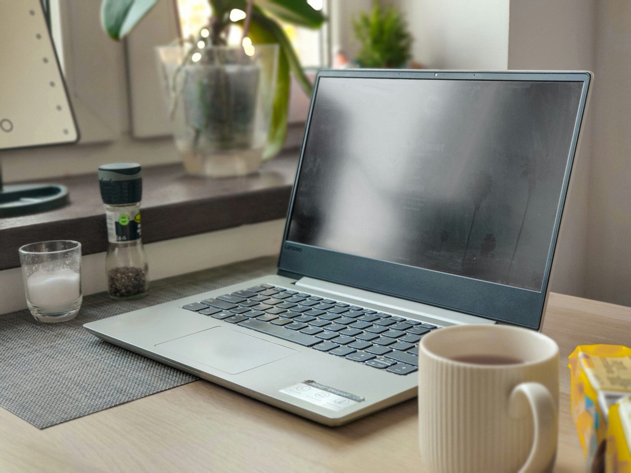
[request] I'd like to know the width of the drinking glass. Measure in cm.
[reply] 5.2
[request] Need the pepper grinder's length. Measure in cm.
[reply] 13.2
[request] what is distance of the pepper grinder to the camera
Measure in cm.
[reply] 102.8
